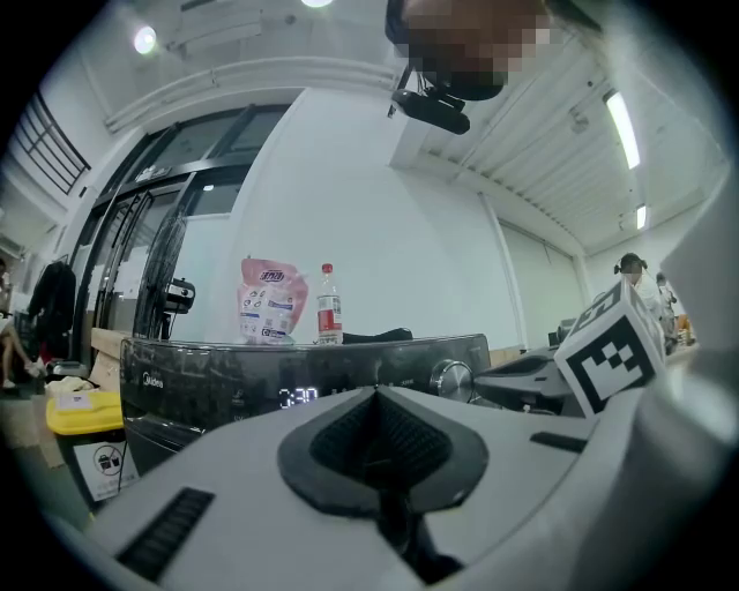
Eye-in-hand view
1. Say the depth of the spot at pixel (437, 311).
The camera is 114.1 centimetres from the spot at pixel (437, 311).
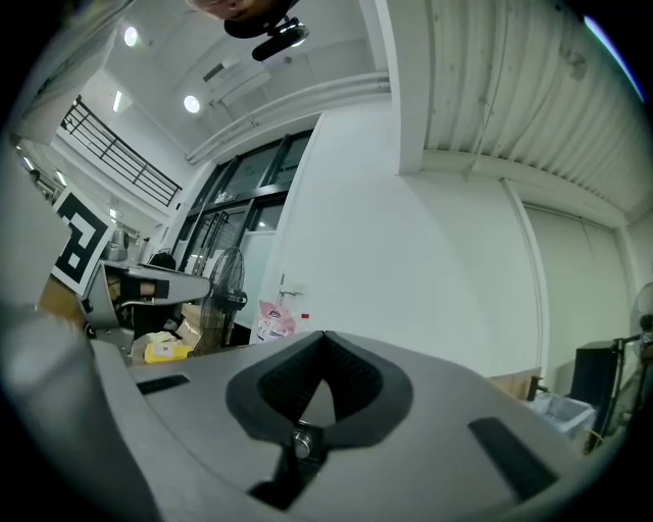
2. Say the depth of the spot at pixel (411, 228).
The camera is 109.1 centimetres from the spot at pixel (411, 228).
